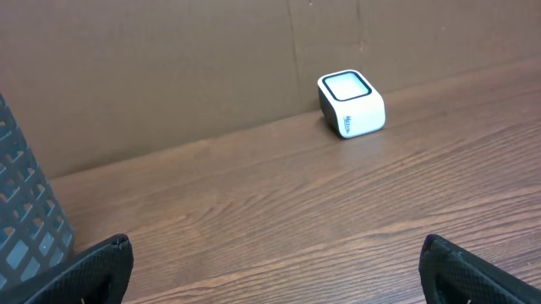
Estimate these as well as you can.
Q: How far forward is the large grey plastic basket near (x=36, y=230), measured from the fingertips along where the gripper points?
A: 11.8 cm more.
Q: Is the large grey plastic basket on the left or right of the gripper as seen in the photo?
A: Left, no doubt.
